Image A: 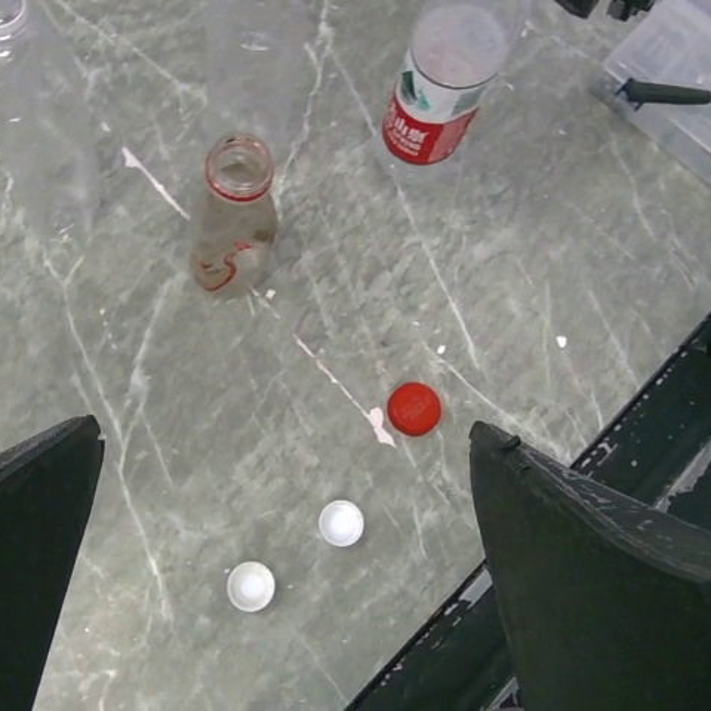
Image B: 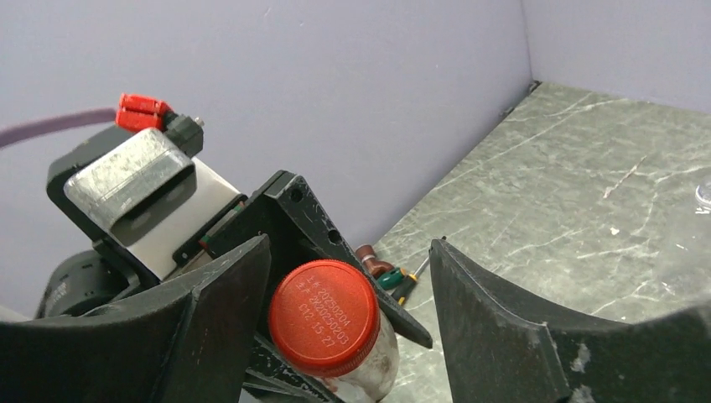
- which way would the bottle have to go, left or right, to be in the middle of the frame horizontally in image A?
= right
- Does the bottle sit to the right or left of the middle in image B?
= right
